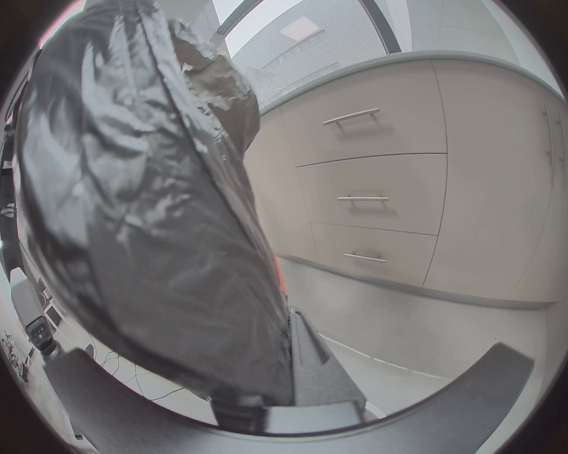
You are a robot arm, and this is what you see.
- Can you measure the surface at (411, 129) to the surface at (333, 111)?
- From the surface at (411, 129) to the surface at (333, 111) it is 206 millimetres.
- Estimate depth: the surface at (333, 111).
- As far as I can tell, the surface at (333, 111) is 343 millimetres from the camera.
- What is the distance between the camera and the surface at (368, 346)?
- The camera depth at the surface at (368, 346) is 403 millimetres.
